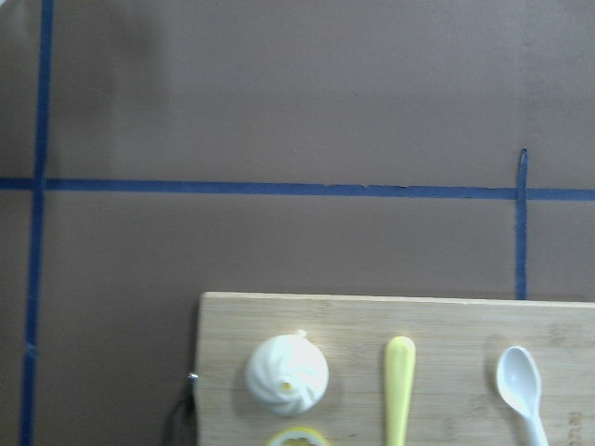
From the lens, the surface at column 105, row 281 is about 12.5 in away.
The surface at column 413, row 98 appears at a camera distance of 12.9 in.
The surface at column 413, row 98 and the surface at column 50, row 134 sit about 10.8 in from each other.
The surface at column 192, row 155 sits 12.8 in from the camera.
